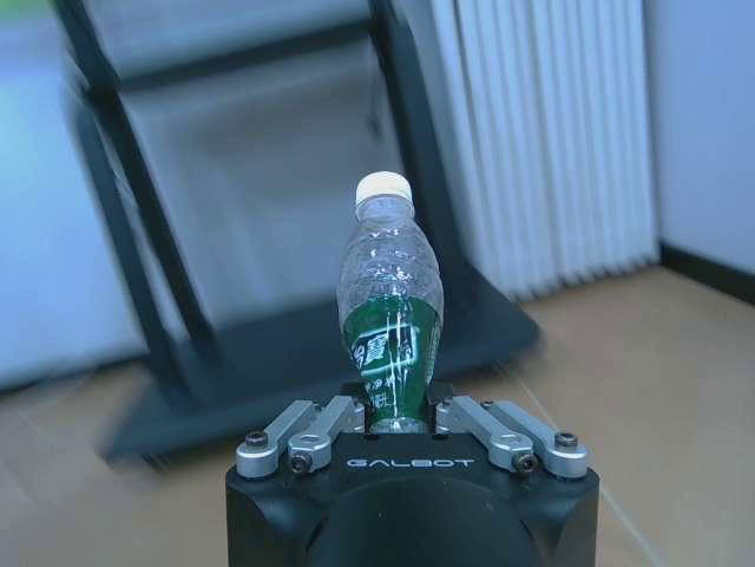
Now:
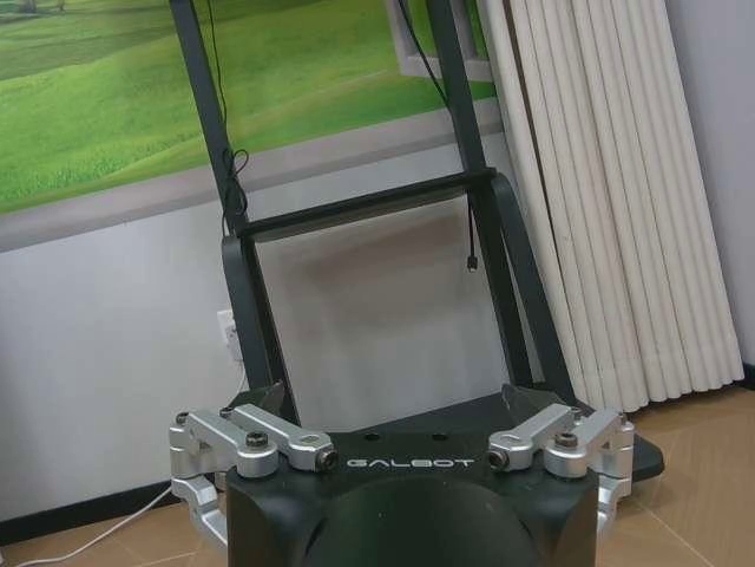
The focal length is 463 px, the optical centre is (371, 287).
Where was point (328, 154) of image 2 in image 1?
out of view
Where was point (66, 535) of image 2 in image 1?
out of view
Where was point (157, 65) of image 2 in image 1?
out of view
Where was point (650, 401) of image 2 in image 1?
[563, 284]
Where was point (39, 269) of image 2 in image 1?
out of view
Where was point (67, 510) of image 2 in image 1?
out of view
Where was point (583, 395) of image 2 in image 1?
[490, 275]
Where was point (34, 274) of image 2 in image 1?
out of view
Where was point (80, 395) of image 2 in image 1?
out of view
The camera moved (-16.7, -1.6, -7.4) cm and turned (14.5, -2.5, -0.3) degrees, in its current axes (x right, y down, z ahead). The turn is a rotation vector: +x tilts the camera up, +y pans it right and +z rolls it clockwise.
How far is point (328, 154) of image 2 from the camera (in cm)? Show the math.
Same point in image 1: out of view, so can't triangulate
Estimated depth ≈ 106.8 cm
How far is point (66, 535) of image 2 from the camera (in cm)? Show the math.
Same point in image 1: out of view, so can't triangulate
Estimated depth ≈ 107.6 cm
